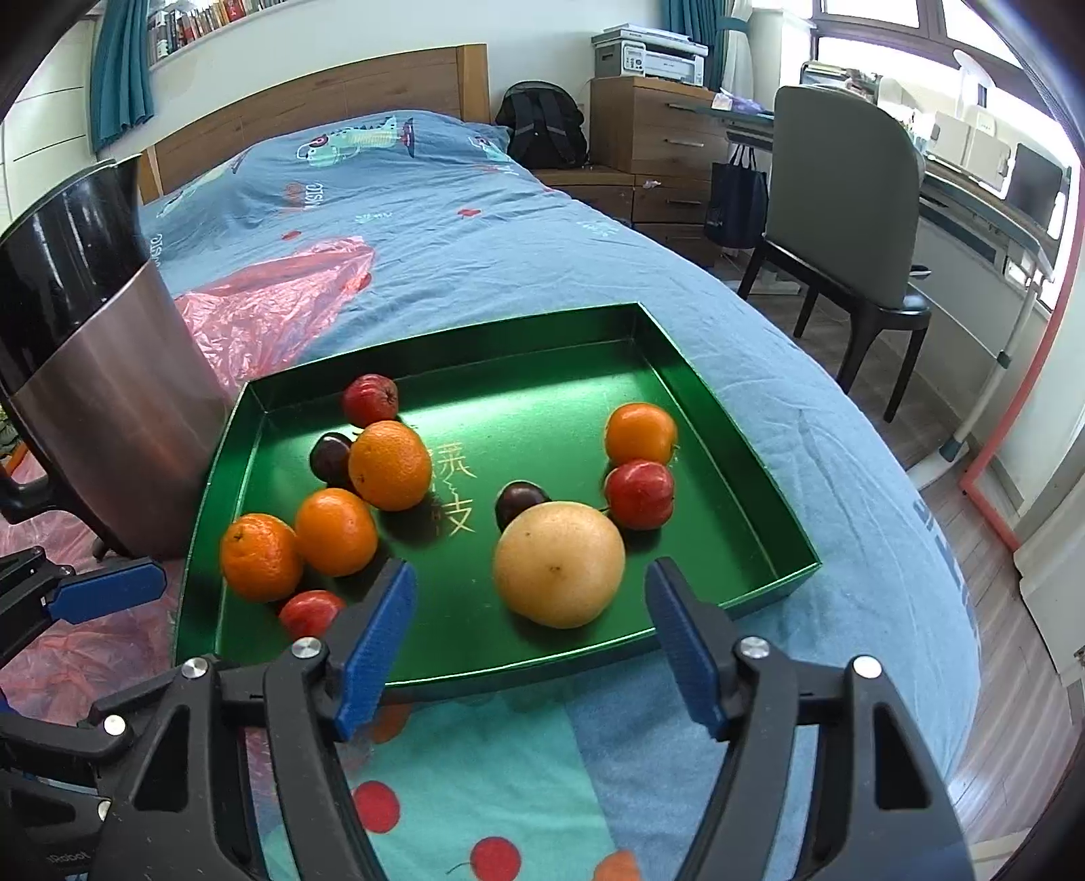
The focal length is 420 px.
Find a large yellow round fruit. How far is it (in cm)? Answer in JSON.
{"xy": [559, 558], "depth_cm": 14.4}
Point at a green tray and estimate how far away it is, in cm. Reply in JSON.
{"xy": [514, 399], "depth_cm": 26.6}
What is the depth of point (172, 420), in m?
0.175
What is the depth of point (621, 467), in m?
0.195
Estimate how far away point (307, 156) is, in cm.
86.3
